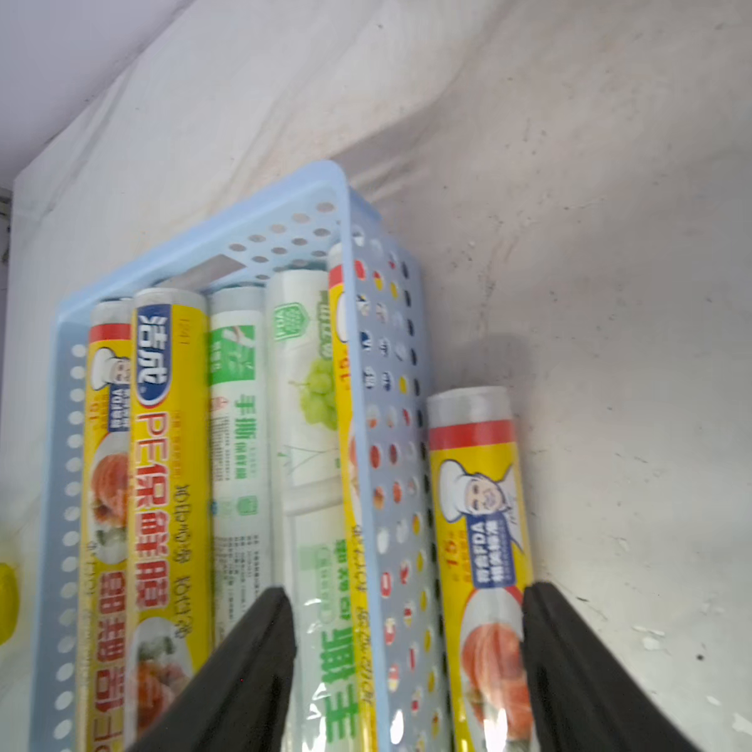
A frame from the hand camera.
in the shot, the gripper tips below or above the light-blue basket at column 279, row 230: Below.
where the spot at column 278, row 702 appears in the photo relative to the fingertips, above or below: Below.
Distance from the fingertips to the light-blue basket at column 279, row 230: 0.182 m.
